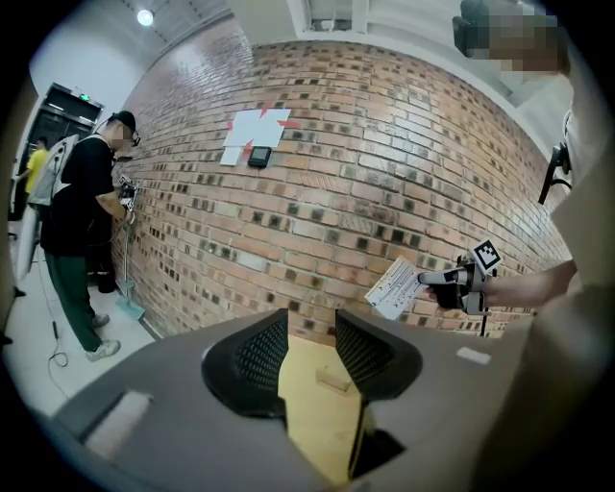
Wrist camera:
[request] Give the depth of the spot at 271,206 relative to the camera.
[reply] 538 mm
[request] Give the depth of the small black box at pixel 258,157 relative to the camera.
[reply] 524 mm
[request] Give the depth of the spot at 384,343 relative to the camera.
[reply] 52 mm
